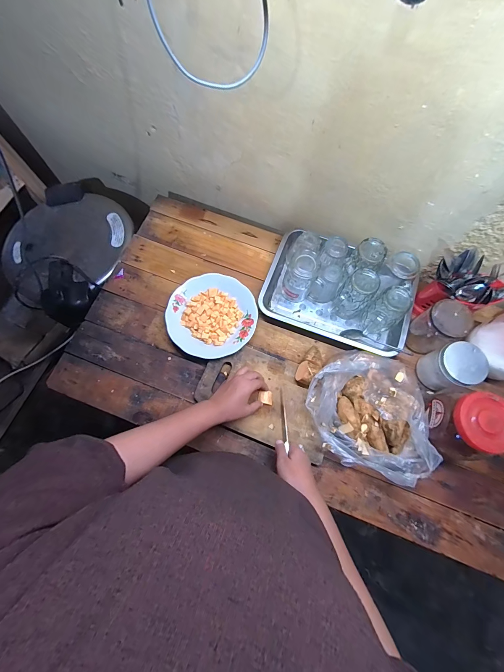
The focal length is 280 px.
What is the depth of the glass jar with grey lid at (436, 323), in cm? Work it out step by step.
Endpoints: (406, 339), (473, 313)
True size ≈ 15.7 cm
Size in pixels = √((473 − 406)² + (339 − 313)²) = 72 px
Distance = focal length × true size / size in pixels = 280 × 15.7 / 72 = 61.1 cm
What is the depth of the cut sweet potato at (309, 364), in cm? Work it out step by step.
Endpoints: (319, 349), (298, 384)
True size ≈ 9.3 cm
Size in pixels = √((319 − 298)² + (384 − 349)²) = 41 px
Distance = focal length × true size / size in pixels = 280 × 9.3 / 41 = 63.5 cm
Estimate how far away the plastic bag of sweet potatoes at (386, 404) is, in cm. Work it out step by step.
Endpoints: (351, 352), (412, 488)
True size ≈ 31.1 cm
Size in pixels = √((412 − 351)² + (488 − 352)²) = 149 px
Distance = focal length × true size / size in pixels = 280 × 31.1 / 149 = 58.4 cm
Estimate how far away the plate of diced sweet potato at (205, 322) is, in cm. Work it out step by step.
Endpoints: (164, 316), (258, 316)
True size ≈ 22.6 cm
Size in pixels = 258 − 164 = 94 px
Distance = focal length × true size / size in pixels = 280 × 22.6 / 94 = 67.3 cm
